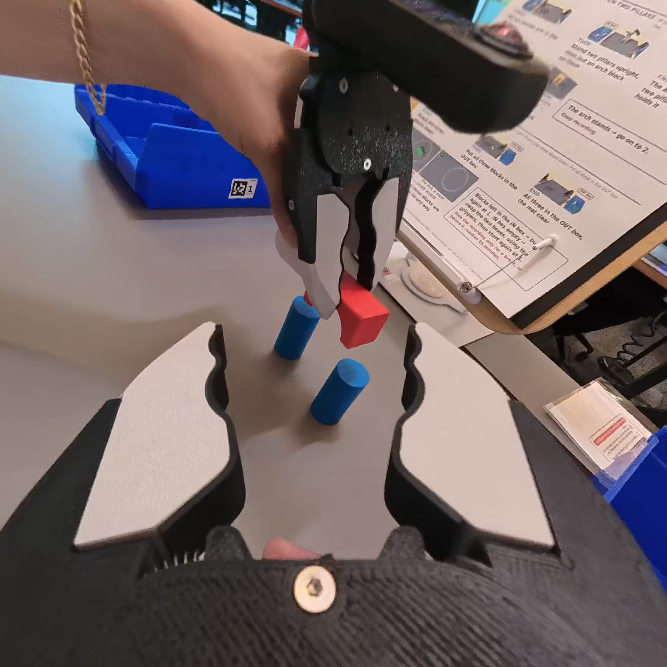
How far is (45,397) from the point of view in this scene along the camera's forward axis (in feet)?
0.766

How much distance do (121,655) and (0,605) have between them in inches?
0.92

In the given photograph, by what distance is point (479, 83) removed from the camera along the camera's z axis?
0.134 m

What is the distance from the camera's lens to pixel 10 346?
0.247 m

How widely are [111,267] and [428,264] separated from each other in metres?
0.338

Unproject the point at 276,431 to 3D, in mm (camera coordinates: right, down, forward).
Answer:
(-50, 82, 290)

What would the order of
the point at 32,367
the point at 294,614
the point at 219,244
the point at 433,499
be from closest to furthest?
the point at 294,614 → the point at 433,499 → the point at 32,367 → the point at 219,244

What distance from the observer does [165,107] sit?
52.7cm

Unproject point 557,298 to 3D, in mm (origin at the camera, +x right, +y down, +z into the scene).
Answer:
(211, -33, 350)

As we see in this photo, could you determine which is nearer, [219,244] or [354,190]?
[354,190]

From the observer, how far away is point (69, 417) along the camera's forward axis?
0.231 m

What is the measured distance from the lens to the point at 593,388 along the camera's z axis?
0.557m

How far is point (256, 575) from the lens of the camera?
0.050m

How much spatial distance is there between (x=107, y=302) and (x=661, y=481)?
21.23 inches

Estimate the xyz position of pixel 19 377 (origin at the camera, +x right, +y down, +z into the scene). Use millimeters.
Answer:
(-223, 31, 235)

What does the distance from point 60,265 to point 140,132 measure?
0.323m

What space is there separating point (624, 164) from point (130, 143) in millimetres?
603

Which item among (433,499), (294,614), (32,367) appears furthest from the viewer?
(32,367)

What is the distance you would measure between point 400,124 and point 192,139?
0.277 metres

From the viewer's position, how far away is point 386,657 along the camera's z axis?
43mm

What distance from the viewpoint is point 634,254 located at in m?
0.332

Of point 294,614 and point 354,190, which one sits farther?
point 354,190
